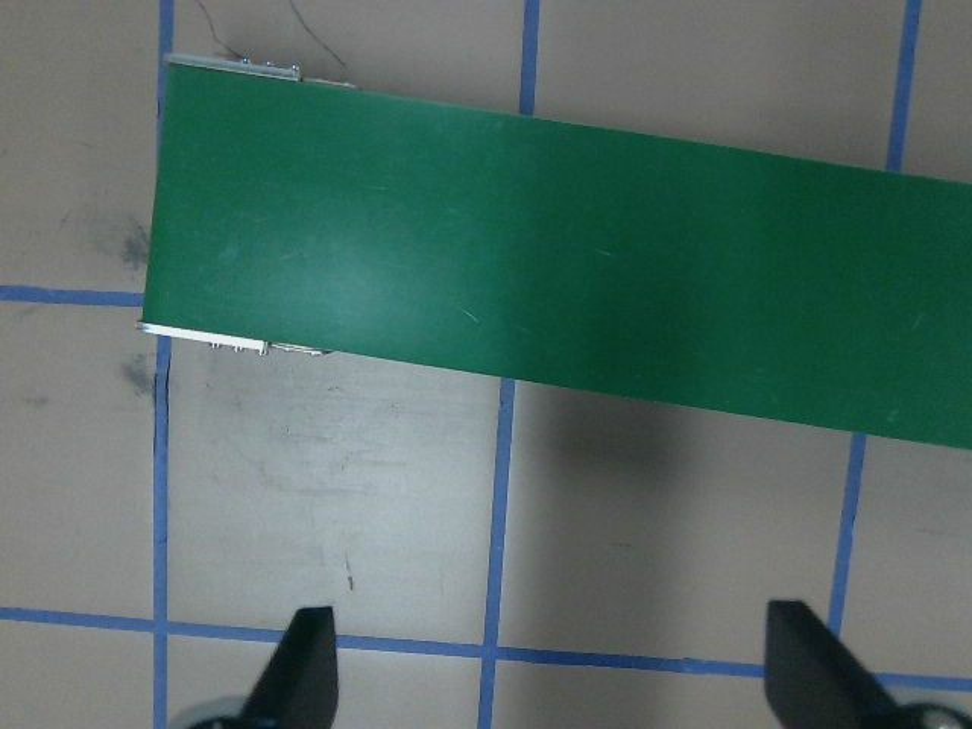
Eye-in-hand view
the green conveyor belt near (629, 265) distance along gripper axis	25.8 centimetres
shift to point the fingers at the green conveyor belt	6.8 centimetres to the right and 9.0 centimetres up
